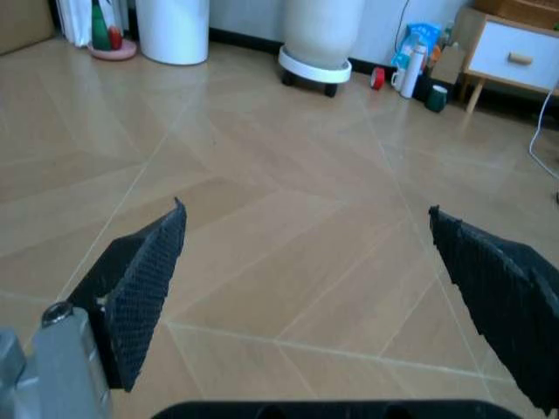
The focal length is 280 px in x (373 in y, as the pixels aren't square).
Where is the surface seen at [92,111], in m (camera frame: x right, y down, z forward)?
(-0.662, -0.267, 0.991)

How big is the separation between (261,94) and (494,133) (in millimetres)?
1281

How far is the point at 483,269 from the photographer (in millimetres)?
94

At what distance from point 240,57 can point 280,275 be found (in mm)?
1334

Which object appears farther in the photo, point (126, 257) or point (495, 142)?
point (495, 142)

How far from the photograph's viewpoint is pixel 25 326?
1.559 ft

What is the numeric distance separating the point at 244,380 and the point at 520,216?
42.05 inches

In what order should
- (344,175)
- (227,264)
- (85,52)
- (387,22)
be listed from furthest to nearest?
(387,22) → (85,52) → (344,175) → (227,264)

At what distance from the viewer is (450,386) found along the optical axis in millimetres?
534

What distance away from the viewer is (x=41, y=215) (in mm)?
643

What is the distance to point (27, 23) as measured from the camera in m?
1.247

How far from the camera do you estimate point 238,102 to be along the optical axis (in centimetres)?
123.5

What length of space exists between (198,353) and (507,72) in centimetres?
192.5

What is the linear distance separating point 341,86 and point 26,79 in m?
1.446

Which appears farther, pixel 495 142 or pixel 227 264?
pixel 495 142

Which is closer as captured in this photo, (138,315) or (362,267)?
(138,315)

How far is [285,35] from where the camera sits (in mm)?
1420

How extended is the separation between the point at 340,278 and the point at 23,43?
5.138ft

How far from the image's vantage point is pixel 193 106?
1146 millimetres

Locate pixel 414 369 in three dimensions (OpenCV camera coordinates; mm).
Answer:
(266, 232, 545)

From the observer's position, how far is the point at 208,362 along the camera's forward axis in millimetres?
490

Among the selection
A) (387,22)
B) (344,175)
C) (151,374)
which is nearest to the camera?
(151,374)

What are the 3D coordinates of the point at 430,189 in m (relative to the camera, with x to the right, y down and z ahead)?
(0.545, -0.057, 1.003)
